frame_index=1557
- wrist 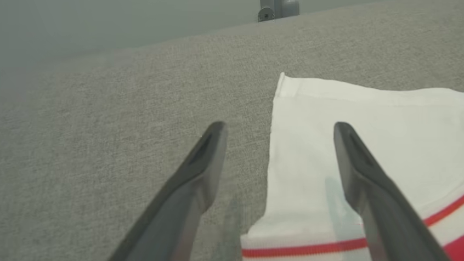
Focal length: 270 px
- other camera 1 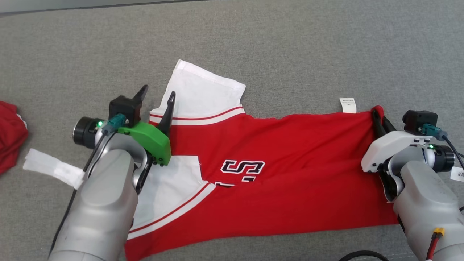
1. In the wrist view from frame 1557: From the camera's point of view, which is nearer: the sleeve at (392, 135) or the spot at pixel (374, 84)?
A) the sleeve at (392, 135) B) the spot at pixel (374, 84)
A)
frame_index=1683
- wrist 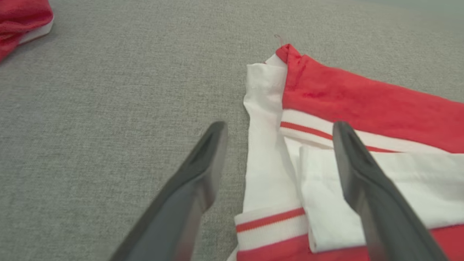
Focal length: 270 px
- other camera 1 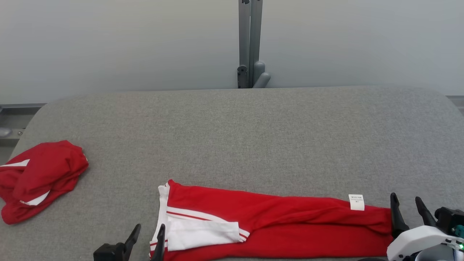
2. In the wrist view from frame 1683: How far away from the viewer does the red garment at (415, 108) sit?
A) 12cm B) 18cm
B)
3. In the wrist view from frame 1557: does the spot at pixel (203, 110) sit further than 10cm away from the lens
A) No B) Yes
B)
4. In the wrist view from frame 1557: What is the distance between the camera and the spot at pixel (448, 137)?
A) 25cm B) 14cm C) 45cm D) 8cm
B)
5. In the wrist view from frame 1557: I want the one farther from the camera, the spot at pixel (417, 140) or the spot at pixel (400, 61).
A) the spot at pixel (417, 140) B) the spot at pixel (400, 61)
B)
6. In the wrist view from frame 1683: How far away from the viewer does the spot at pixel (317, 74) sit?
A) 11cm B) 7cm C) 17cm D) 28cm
C)
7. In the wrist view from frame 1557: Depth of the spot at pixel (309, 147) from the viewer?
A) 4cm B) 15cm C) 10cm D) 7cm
B)
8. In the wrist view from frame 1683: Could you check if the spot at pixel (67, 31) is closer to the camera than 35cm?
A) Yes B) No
A)
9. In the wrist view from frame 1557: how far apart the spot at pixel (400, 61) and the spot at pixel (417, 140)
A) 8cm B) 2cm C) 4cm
A)
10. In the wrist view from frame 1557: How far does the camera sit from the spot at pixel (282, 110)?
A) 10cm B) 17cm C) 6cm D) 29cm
B)
